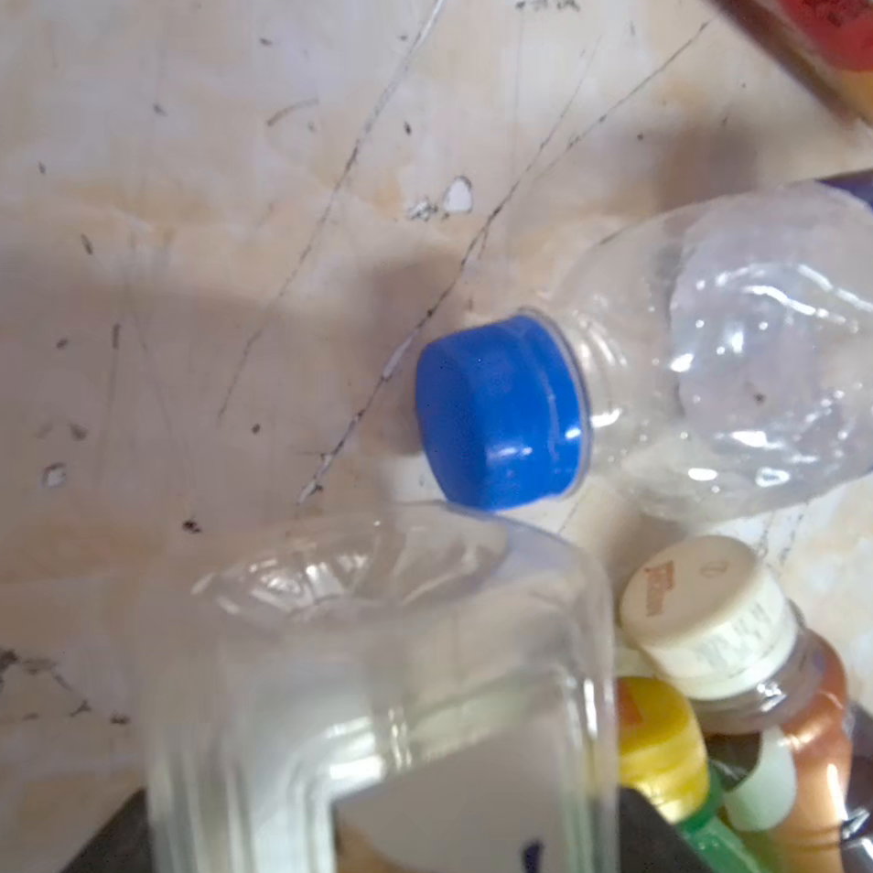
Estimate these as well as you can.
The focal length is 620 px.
Estimate, in the real 3D scene, the distance from the yellow cap at column 662, row 758 to the blue cap at column 498, row 392.
[A] 4.8 centimeters
[B] 7.7 centimeters
=> B
How wide is the blue cap at column 498, row 392, for grasping purposes?
=> 2.7 centimeters.
Is the yellow cap at column 662, row 758 or is the blue cap at column 498, row 392 the farther one from the camera?
[A] the blue cap
[B] the yellow cap
=> B
